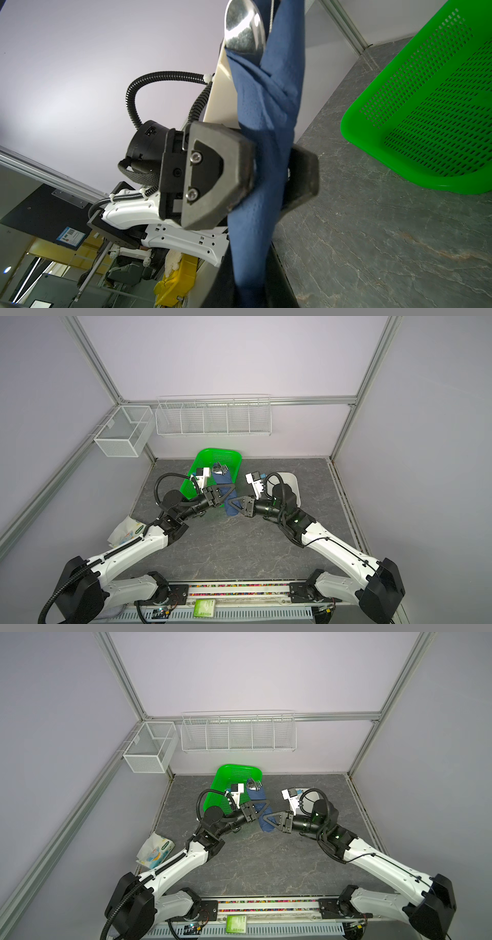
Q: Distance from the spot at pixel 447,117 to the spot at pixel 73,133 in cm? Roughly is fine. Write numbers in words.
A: ninety-eight centimetres
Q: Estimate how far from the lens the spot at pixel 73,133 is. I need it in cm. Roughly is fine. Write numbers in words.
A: fifty-six centimetres
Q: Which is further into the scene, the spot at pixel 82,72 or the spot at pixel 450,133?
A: the spot at pixel 82,72
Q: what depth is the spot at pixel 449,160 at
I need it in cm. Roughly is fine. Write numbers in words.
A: twenty-nine centimetres
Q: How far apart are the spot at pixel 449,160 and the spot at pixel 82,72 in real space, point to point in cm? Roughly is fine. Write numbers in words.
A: ninety-two centimetres
